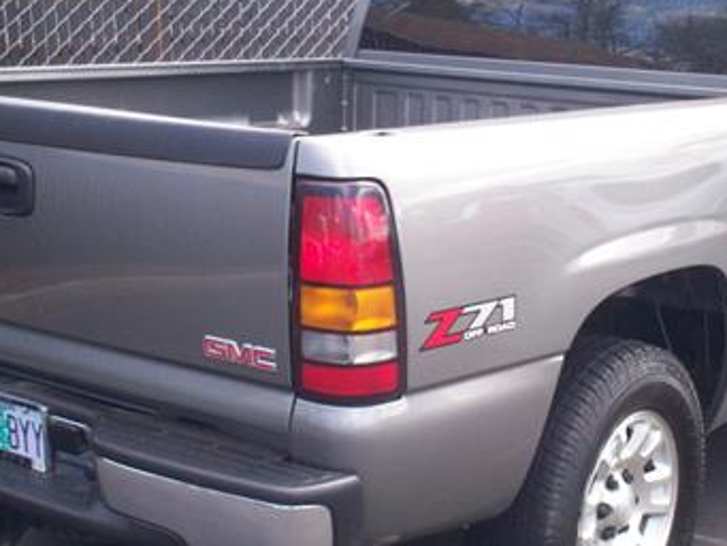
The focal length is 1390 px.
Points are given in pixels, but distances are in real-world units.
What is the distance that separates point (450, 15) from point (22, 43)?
313 cm

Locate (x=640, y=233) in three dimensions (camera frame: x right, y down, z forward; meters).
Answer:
(0.69, -0.10, 3.43)

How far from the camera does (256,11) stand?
29.0ft

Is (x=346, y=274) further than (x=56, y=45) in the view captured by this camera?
No

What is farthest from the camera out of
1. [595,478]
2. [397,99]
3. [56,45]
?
[56,45]

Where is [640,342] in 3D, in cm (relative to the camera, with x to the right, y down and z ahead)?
(74, 19, 369)

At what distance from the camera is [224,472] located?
2.81 meters

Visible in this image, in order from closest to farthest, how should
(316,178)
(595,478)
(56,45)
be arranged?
1. (316,178)
2. (595,478)
3. (56,45)

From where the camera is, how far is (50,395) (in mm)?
3251

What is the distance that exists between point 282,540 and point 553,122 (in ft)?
3.87

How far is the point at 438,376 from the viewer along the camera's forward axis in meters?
2.92

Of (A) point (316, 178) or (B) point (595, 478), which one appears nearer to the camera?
(A) point (316, 178)

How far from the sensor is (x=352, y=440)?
9.13 feet

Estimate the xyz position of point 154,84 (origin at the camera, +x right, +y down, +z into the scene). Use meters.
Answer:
(-0.71, -0.64, 4.79)

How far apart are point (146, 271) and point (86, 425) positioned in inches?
14.8

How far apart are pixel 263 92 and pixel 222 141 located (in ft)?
7.95

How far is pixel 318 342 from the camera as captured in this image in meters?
2.78

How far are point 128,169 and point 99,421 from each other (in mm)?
555

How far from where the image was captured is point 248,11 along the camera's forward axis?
8788 mm

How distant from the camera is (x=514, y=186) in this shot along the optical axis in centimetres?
305

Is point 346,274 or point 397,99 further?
point 397,99

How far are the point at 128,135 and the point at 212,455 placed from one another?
0.70 m

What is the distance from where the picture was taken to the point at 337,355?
2.77 meters
